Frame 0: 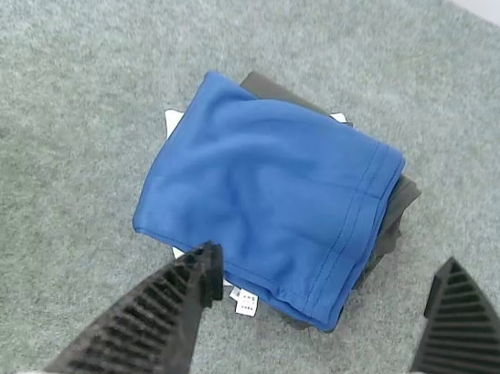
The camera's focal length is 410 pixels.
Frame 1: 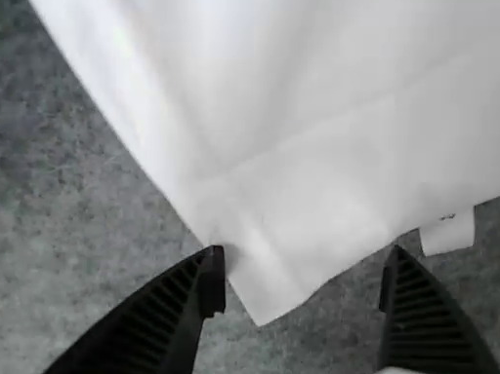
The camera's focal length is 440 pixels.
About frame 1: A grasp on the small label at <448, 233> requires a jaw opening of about 1.5 cm.
